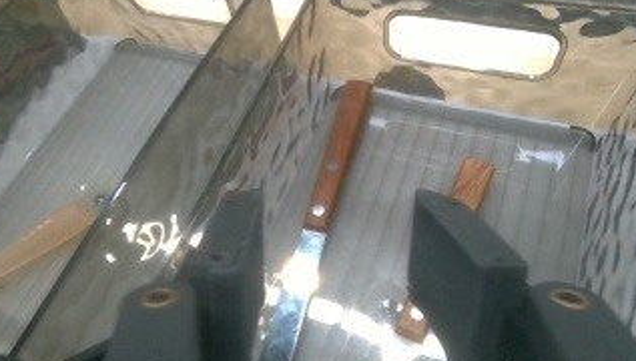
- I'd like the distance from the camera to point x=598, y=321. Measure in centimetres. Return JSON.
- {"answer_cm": 6.1}
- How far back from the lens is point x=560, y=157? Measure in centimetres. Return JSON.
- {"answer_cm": 23.8}
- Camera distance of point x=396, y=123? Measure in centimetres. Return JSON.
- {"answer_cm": 26.3}
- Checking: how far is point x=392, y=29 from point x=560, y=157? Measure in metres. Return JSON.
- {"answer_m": 0.113}
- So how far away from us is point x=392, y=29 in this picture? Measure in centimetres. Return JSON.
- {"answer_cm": 23.3}
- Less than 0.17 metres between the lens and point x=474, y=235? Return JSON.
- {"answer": true}
